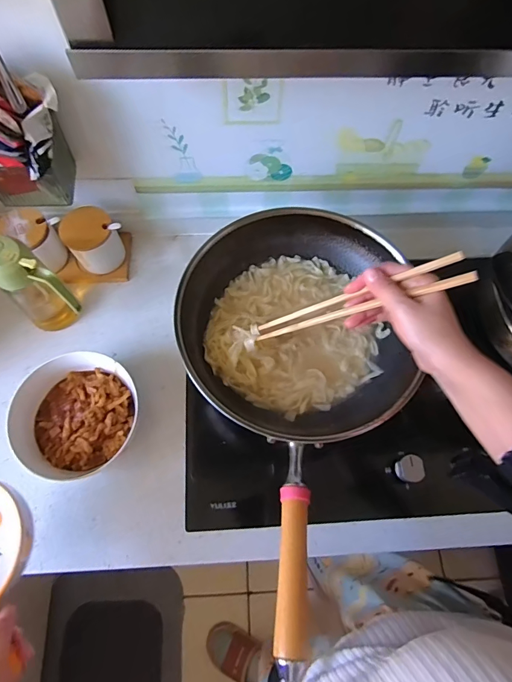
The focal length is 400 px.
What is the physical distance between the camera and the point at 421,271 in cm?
38.6

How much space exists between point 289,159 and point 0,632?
67.6 cm

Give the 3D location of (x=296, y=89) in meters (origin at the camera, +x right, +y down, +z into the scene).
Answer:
(0.052, -0.322, 0.519)

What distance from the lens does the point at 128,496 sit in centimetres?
58.4

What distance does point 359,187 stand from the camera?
2.245 ft

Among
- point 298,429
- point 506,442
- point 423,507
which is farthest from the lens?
point 423,507

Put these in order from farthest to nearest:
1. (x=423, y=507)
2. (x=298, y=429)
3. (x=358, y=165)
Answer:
(x=423, y=507), (x=358, y=165), (x=298, y=429)

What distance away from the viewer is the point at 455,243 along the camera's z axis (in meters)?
0.853

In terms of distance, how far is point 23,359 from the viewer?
671 millimetres

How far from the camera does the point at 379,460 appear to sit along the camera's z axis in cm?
84.4

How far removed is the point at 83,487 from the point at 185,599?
2.790 feet

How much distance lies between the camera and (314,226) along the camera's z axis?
0.610 m

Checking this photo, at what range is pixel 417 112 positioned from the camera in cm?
56.1

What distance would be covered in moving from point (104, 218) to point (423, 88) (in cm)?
49.4

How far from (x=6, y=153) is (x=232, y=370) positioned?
1.247 ft

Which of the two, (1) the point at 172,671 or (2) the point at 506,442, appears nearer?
(2) the point at 506,442

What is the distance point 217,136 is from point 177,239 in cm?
22.3

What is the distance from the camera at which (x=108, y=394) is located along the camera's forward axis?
23.45 inches

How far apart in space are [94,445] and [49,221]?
0.363 m

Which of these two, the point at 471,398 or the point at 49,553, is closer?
the point at 471,398

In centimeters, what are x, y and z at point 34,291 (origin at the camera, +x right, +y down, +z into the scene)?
(-33.3, -7.4, 61.0)

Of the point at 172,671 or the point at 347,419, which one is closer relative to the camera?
the point at 347,419

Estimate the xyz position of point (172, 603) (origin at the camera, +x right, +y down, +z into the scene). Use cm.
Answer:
(-25.0, 78.3, 120.9)
